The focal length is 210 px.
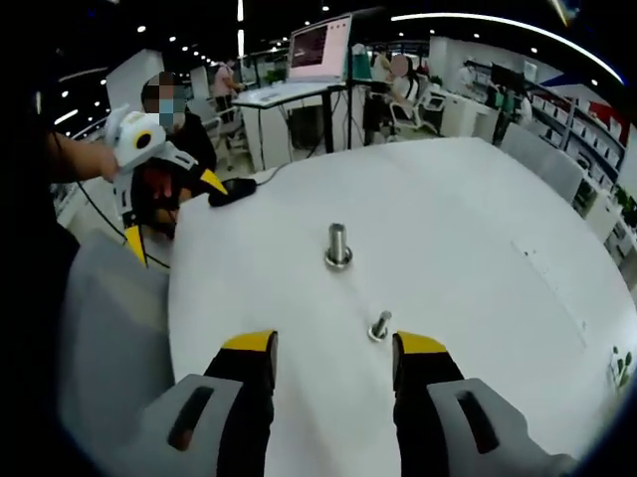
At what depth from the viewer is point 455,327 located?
0.689 ft

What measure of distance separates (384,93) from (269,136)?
135.1cm

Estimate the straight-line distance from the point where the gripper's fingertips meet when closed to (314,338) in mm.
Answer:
107

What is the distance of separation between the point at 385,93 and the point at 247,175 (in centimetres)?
175.7

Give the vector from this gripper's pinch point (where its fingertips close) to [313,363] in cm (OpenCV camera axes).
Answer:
(-1.9, 6.8, 7.5)

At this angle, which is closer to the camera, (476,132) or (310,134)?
(310,134)

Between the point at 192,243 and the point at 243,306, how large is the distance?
0.182 meters

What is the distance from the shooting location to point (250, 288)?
26.9cm

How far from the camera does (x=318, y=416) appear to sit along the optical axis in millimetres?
159

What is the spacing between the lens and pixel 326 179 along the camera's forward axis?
44.3 centimetres

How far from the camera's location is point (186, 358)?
0.197m

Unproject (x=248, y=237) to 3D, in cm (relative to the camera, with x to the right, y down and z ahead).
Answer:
(-13.1, -1.0, 33.7)

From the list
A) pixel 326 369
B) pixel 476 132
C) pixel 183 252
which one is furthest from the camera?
pixel 476 132

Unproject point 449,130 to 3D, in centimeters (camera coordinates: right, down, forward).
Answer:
(185.4, -170.0, 246.5)

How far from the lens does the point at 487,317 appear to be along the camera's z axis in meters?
0.209

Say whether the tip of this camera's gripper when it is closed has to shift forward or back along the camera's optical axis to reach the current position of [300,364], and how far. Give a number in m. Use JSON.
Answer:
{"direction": "forward", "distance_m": 0.075}

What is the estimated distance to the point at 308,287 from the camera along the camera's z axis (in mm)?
267

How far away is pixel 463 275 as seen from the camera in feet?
0.849

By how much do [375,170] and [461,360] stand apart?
41.7 cm

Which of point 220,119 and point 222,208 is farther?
point 220,119

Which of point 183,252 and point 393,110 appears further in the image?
point 393,110

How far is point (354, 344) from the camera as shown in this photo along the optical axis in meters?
0.213

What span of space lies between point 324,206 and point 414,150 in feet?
1.233

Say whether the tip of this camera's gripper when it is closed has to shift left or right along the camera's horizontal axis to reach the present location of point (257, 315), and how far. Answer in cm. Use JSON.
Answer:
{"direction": "left", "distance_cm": 9.0}

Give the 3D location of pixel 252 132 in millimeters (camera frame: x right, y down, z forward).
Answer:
(-700, -1042, 1710)

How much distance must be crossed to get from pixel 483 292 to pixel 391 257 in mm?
151

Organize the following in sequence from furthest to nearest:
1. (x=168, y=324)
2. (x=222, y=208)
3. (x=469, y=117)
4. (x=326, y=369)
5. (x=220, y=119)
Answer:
(x=469, y=117) > (x=220, y=119) > (x=222, y=208) > (x=168, y=324) > (x=326, y=369)
